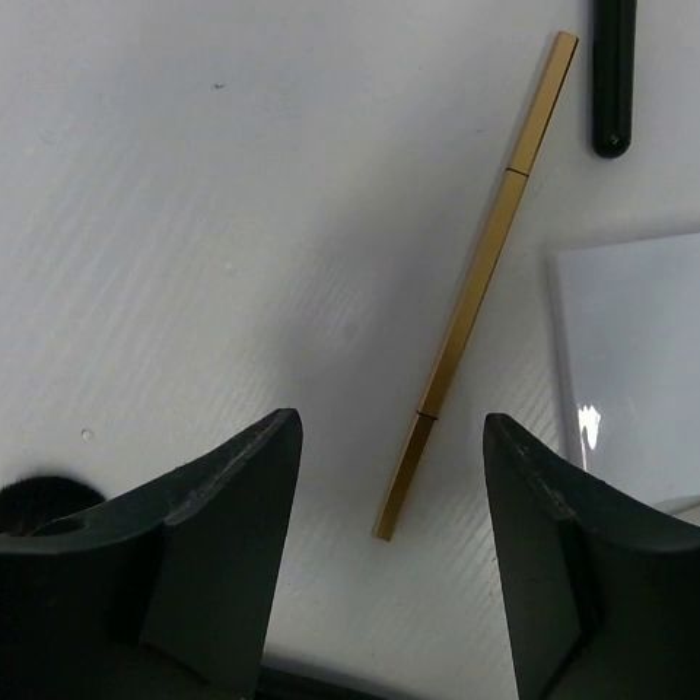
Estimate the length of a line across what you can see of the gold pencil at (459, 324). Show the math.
Real size ≈ 15.0 cm
Endpoints: (380, 537), (569, 34)
Size in pixels = sqrt((569 - 380)^2 + (537 - 34)^2) = 537 px
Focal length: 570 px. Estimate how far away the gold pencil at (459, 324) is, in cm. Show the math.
Depth = focal length * real size / size in pixels = 570 * 15.0 / 537 = 15.9 cm
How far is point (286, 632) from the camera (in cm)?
17.3
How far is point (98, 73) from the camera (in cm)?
15.1
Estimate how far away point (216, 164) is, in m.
0.15
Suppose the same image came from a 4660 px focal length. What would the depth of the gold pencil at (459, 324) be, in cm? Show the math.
Depth = focal length * real size / size in pixels = 4660 * 15.0 / 537 = 130.2 cm
